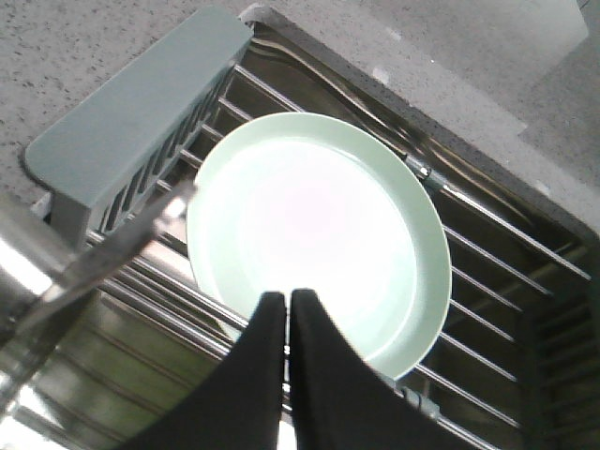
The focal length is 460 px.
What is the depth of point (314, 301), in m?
0.107
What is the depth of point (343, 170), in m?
0.343
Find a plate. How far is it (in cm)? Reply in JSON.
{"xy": [305, 202], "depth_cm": 32.3}
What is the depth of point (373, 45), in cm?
40.7
